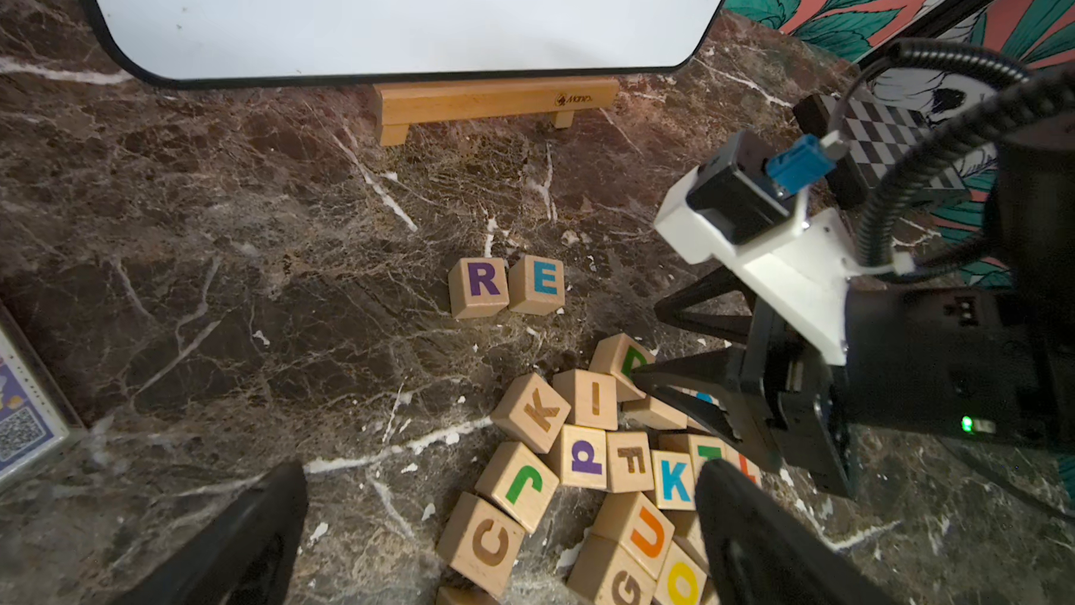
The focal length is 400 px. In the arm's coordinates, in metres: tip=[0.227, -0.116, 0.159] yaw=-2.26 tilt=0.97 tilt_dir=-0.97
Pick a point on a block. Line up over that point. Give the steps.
Block: at (518, 481)
Where the gripper would land: (394, 465)
Offset right in the image ≈ 0.060 m
Offset up in the image ≈ -0.006 m
Image right, in the arm's axes = (cos(yaw), sin(yaw)) = (cos(-2.26), sin(-2.26)) = (-0.636, -0.772)
Image up, in the arm's axes = (-sin(yaw), cos(yaw)) = (0.772, -0.636)
Move = offset right * image right + offset up * image up = 0.060 * (-0.636, -0.772) + (-0.006) * (0.772, -0.636) = (-0.043, -0.043) m
Goal = tip + move = (0.227, -0.116) + (-0.043, -0.043) = (0.184, -0.159) m
Distance to move = sqrt((-0.043)^2 + (-0.043)^2) = 0.061 m
Lined up already (within 0.02 m)? 0.061 >= 0.02, so no
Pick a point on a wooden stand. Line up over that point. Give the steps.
Wooden stand: at (407, 104)
Where the gripper would land: (394, 465)
Offset right in the image ≈ -0.021 m (measured parallel to the ground, though from here the point appears right of the landing spot)
Offset up in the image ≈ 0.182 m
Image right, in the arm's axes = (cos(yaw), sin(yaw)) = (cos(-2.26), sin(-2.26)) = (-0.636, -0.772)
Image up, in the arm's axes = (-sin(yaw), cos(yaw)) = (0.772, -0.636)
Move = offset right * image right + offset up * image up = -0.021 * (-0.636, -0.772) + 0.182 * (0.772, -0.636) = (0.154, -0.100) m
Goal = tip + move = (0.227, -0.116) + (0.154, -0.100) = (0.381, -0.216) m
Distance to move = sqrt(0.154^2 + (-0.100)^2) = 0.184 m
Lined up already (within 0.02 m)? 0.184 >= 0.02, so no
